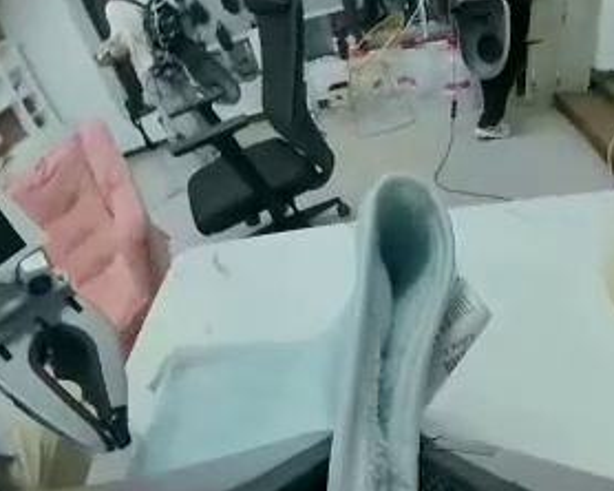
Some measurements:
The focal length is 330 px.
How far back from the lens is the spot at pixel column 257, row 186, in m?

1.08 metres

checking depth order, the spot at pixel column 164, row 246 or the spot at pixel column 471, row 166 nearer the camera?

the spot at pixel column 164, row 246

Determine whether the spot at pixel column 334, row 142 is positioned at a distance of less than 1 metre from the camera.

no

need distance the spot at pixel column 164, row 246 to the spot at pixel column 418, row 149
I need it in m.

1.52 metres

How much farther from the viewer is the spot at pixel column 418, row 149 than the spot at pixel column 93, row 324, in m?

1.72 metres

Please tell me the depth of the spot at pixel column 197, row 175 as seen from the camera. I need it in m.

1.45 metres

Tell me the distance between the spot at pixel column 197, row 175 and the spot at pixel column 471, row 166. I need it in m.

1.39 metres

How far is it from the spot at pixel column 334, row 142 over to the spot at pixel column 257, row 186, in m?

1.43 metres

